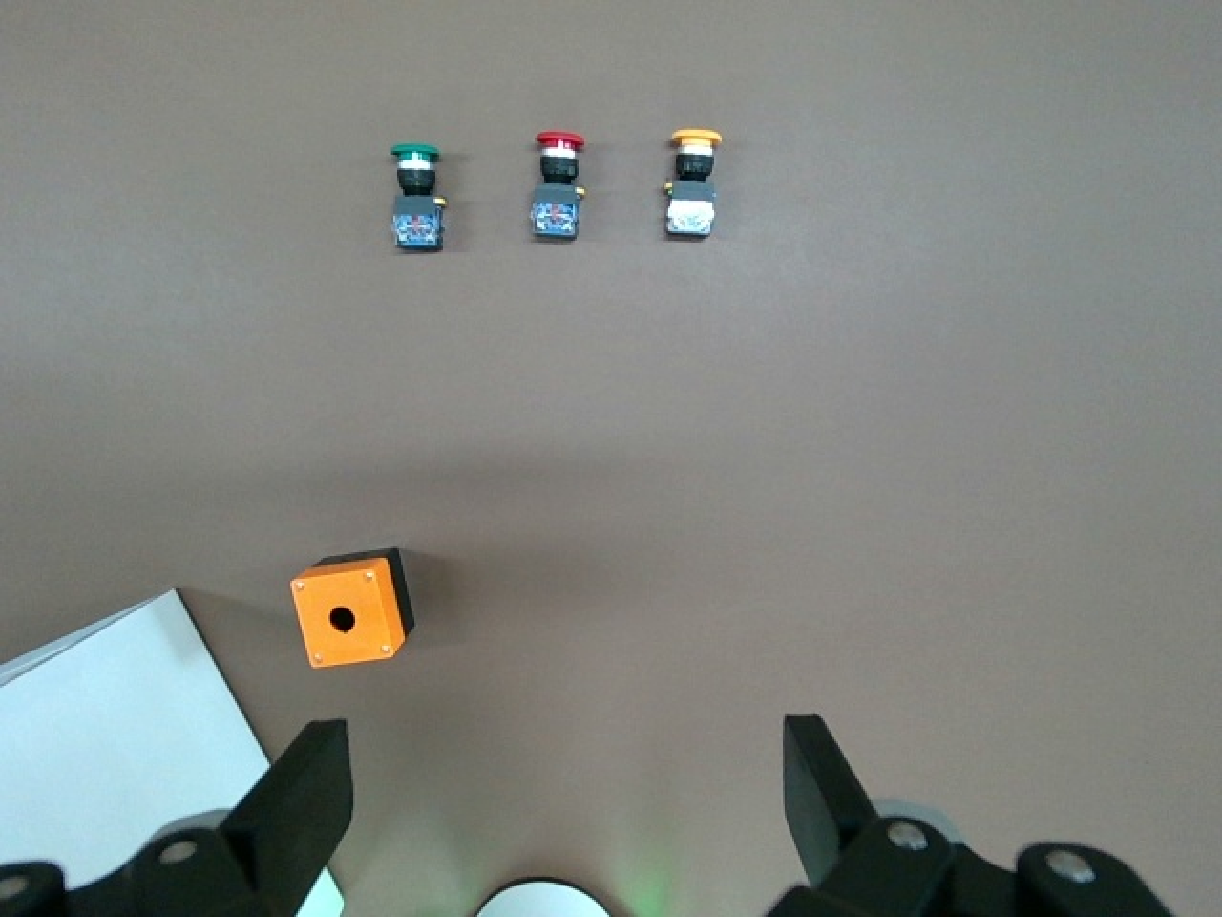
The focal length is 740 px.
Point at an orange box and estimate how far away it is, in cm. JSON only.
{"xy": [354, 606], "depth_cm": 60.0}
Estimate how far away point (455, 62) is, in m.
0.58
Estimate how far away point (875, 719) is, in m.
0.67
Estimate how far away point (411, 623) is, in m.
0.66
